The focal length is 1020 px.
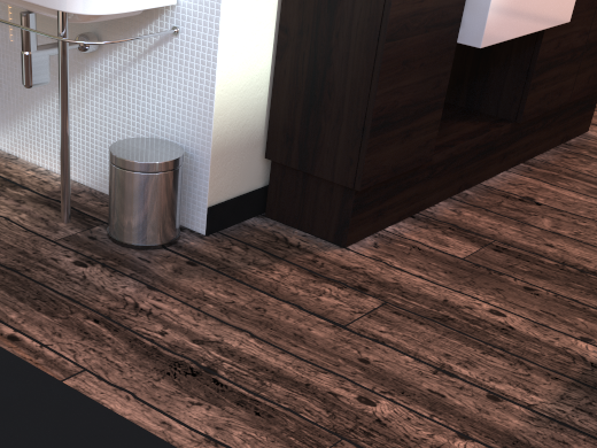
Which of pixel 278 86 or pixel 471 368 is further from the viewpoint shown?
pixel 278 86

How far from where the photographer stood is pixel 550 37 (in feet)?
12.2

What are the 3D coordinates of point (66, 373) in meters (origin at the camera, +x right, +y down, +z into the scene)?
(-0.55, 0.35, 2.36)

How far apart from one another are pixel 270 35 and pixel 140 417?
4.29ft

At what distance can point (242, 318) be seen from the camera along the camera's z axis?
2687 millimetres

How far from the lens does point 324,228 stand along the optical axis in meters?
3.19

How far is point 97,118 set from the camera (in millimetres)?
3285

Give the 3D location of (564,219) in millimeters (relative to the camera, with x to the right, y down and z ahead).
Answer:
(904, -9, 3549)

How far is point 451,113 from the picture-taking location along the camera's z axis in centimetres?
385

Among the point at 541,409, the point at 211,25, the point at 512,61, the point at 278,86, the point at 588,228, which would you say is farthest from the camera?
the point at 512,61

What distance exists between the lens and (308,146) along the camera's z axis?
3112 mm

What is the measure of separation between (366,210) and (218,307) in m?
0.67

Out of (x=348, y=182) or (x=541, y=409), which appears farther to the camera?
(x=348, y=182)

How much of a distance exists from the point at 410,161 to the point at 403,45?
1.41 ft

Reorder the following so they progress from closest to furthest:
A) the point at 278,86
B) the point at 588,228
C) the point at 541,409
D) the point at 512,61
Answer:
the point at 541,409, the point at 278,86, the point at 588,228, the point at 512,61

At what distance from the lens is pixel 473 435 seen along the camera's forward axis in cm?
230

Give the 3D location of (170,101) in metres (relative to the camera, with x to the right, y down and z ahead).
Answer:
(-0.38, -0.36, 3.06)

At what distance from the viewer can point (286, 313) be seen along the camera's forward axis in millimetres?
2741

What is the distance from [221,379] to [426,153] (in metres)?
1.23

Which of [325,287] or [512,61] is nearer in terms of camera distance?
[325,287]

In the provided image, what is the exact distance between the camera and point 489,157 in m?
3.78

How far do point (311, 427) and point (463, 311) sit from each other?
2.48 feet

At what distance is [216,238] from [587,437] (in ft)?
4.24
